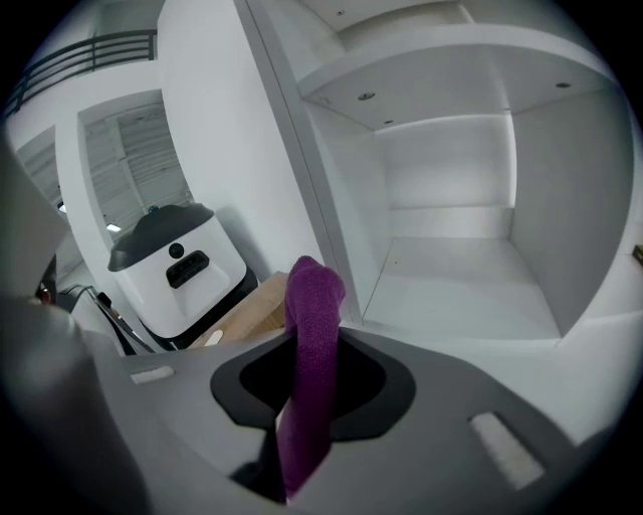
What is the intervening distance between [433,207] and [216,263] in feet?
2.314

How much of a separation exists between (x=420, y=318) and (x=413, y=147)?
290 millimetres

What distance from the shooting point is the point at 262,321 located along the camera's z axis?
36.1 centimetres

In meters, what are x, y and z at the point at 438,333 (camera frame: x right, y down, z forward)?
(0.128, 0.087, 0.128)

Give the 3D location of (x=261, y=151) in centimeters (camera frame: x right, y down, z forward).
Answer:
(-18.1, -31.7, 40.7)

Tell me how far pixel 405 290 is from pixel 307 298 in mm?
167

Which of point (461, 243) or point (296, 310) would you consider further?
point (461, 243)

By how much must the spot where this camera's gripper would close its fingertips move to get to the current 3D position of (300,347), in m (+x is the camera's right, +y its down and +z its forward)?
(-0.003, -0.001, -0.030)

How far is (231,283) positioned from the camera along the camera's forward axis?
574mm

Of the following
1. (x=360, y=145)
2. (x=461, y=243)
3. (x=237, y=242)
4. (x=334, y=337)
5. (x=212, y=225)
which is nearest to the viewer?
(x=334, y=337)

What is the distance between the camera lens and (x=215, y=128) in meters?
0.449

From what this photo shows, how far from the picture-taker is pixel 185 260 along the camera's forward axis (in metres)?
0.427

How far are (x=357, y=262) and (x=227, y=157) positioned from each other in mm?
675

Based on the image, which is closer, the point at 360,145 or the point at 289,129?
the point at 289,129

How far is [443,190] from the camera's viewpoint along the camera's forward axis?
0.235 metres

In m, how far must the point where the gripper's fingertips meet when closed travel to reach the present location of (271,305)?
0.341

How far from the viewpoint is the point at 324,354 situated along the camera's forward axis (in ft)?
0.237

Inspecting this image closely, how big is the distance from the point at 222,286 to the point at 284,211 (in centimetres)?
38.5

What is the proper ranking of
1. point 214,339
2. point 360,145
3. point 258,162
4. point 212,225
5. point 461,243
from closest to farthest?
point 360,145
point 461,243
point 214,339
point 258,162
point 212,225

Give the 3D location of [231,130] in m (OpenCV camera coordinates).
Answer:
(-0.319, -0.444, 0.416)

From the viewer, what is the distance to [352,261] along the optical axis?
144 millimetres

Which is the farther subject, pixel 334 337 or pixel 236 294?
pixel 236 294

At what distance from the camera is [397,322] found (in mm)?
159

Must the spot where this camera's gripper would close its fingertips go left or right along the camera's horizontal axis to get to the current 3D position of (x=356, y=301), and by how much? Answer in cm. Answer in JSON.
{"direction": "right", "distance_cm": 4.8}

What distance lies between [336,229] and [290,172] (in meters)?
0.354

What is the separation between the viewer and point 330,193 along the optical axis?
11.3 centimetres

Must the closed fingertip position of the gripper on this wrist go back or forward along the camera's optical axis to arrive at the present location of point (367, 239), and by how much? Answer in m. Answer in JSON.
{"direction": "forward", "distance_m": 0.071}
